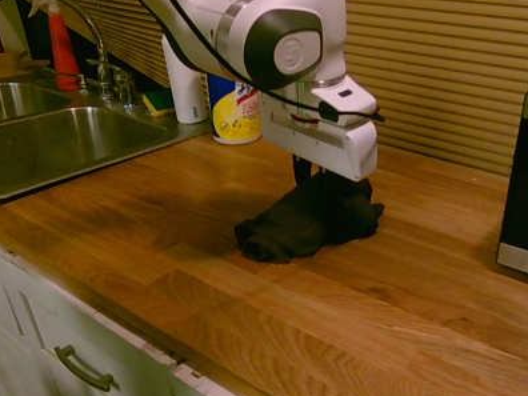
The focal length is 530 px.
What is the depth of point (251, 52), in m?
0.54
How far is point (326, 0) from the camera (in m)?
0.59
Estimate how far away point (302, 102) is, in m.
0.66
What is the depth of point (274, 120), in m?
0.75
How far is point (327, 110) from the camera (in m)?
0.64
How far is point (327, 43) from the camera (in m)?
0.62
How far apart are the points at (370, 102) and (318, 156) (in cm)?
10.7
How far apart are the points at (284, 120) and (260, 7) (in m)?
0.21
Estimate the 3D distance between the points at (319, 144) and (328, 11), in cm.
16.9
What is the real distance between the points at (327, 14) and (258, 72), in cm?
11.7
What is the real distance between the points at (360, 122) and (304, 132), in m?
0.09
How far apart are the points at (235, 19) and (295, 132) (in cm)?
20.3
